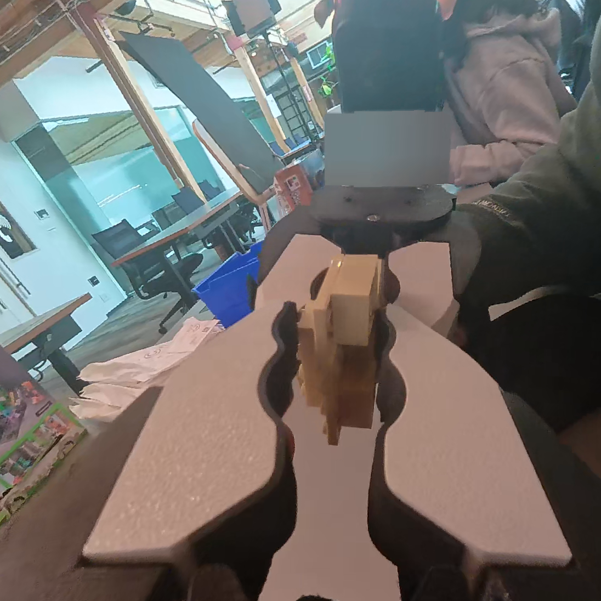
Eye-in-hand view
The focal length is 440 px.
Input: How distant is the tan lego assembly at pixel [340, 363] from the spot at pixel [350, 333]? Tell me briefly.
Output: I'd say 1.1 centimetres.
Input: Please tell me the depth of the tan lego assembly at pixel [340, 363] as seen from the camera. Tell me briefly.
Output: Around 12.6 centimetres.
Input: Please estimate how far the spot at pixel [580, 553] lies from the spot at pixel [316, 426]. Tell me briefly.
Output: About 35.1 centimetres apart.
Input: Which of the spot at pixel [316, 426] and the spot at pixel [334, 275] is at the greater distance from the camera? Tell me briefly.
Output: The spot at pixel [316, 426] is further away.
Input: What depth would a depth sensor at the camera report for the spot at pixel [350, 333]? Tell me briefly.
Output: It's about 12.0 centimetres away.
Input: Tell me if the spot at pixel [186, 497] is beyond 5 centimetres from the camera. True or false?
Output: True
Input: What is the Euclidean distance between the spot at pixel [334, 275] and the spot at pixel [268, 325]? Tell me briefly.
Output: They're about 2.4 centimetres apart.
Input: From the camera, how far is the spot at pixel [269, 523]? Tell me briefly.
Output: I'd estimate 6.8 centimetres.
